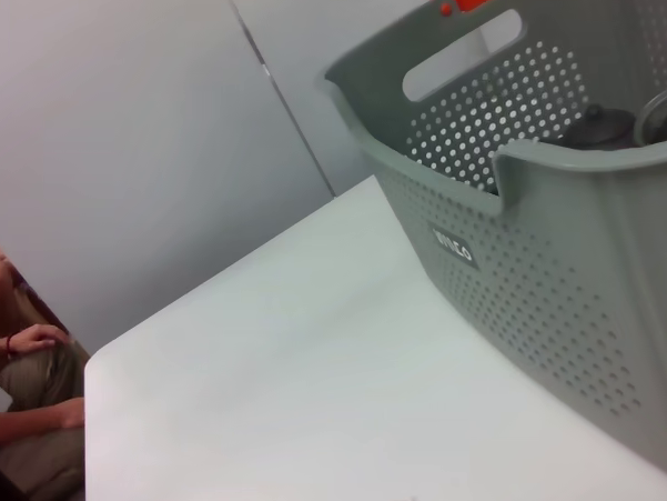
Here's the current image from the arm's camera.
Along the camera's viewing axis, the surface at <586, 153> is 0.221 metres out.
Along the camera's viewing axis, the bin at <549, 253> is 0.283 metres out.
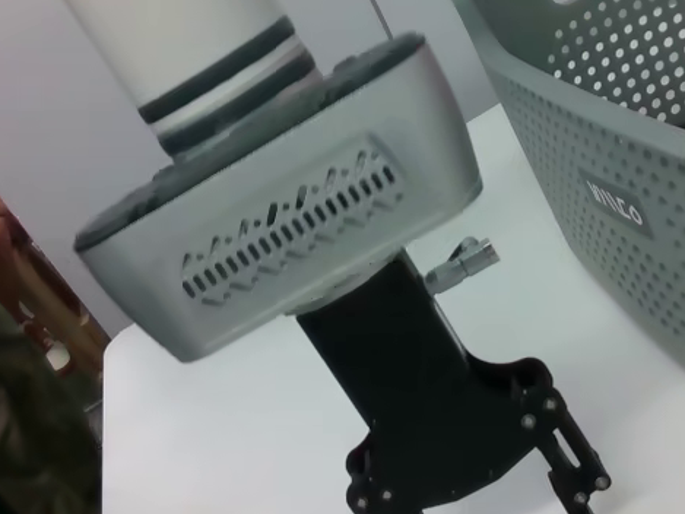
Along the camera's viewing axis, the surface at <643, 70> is 0.540 metres out.
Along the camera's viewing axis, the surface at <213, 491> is 0.521 metres out.
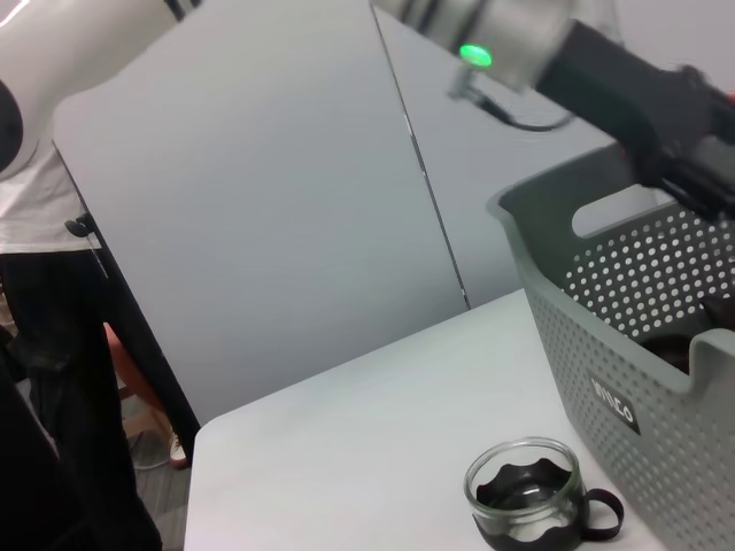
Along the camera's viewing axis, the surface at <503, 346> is 0.701 metres out.
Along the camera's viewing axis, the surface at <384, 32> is 0.781 metres out.
